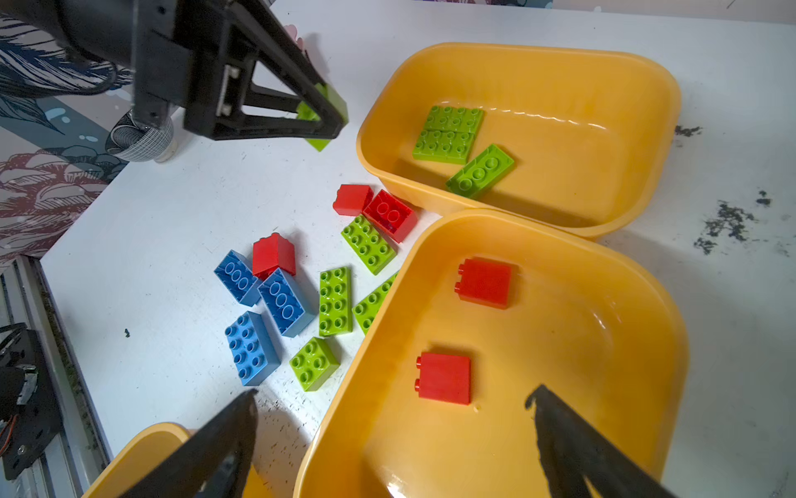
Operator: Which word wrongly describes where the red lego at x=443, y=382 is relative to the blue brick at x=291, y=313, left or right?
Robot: left
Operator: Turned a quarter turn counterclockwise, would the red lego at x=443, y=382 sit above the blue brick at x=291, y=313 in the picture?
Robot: yes
